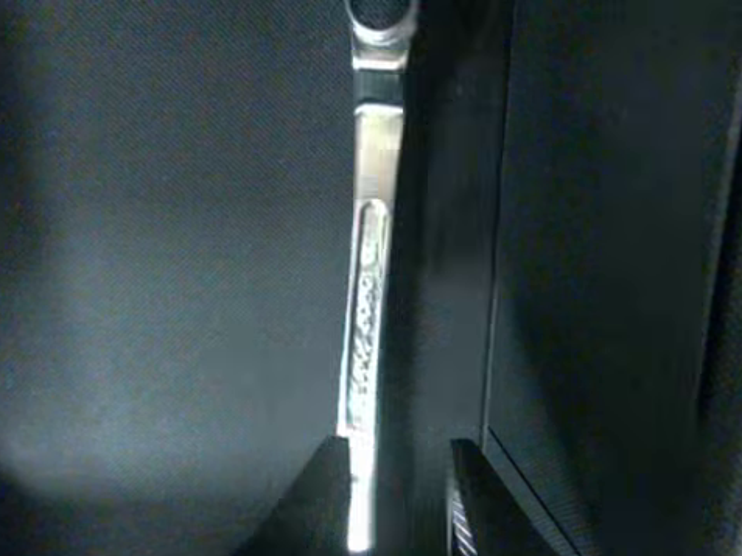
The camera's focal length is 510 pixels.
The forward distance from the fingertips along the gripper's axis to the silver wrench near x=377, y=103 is 4.5 cm.
